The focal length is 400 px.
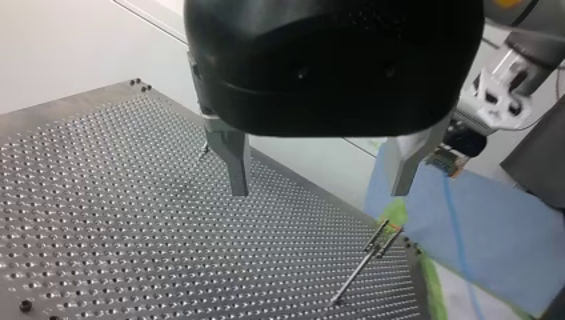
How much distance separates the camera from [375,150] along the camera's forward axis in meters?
1.421

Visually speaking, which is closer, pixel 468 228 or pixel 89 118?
pixel 89 118

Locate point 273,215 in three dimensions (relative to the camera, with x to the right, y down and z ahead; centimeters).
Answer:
(-2.6, 8.3, 78.6)

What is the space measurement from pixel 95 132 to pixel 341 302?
0.510 m

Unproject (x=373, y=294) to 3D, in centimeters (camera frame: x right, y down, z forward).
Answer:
(15.6, 21.9, 73.3)

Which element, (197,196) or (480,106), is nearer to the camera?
(480,106)

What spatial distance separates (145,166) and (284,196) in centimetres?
30.3

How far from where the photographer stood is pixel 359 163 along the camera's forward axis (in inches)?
57.08

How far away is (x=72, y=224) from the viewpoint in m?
0.509

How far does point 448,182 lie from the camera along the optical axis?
54.17 inches

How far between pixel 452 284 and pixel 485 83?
1.865 feet

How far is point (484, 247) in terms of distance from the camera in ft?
4.012

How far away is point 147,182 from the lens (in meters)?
0.664

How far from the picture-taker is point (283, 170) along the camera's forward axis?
0.995 metres

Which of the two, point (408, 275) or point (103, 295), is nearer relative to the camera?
point (103, 295)

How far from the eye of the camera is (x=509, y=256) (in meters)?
1.215

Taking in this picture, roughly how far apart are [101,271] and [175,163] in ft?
1.039

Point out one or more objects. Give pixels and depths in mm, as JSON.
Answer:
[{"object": "clip", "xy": [373, 248], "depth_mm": 615}, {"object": "table", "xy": [100, 220], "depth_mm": 540}]
